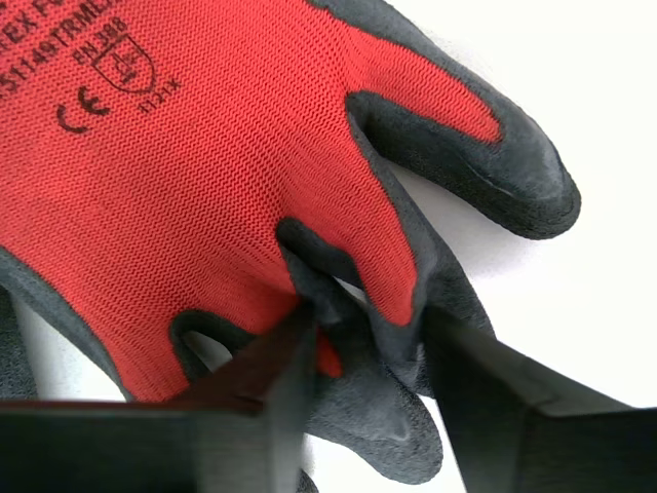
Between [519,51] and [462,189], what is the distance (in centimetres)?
4.2

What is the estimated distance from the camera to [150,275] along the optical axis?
8.2cm

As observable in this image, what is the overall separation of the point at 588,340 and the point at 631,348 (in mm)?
15

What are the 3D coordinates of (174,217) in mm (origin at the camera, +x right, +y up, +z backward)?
(-33, 6, -81)

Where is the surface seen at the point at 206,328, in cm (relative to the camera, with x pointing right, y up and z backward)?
(-2.9, -1.8, -9.0)

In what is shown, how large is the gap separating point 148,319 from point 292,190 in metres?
0.04

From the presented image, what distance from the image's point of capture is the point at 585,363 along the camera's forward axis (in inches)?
4.83

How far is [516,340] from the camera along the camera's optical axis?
119 mm

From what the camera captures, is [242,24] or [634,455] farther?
[242,24]

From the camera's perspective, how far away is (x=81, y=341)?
85 millimetres

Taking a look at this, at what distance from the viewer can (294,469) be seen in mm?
79

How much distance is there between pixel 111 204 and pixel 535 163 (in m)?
0.09

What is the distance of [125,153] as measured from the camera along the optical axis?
77 millimetres

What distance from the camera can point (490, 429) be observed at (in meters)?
0.07

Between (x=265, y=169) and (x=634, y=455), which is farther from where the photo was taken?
(x=265, y=169)

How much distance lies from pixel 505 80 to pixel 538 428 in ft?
0.28

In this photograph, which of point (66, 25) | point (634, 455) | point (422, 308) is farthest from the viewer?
point (422, 308)

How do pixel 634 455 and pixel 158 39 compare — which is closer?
pixel 634 455

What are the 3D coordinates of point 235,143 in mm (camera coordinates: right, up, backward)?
(-20, 21, -79)

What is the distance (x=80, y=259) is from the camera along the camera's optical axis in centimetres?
8.0

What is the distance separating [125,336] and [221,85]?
56mm

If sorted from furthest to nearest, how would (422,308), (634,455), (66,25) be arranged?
(422,308) > (66,25) > (634,455)

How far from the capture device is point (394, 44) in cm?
7.9
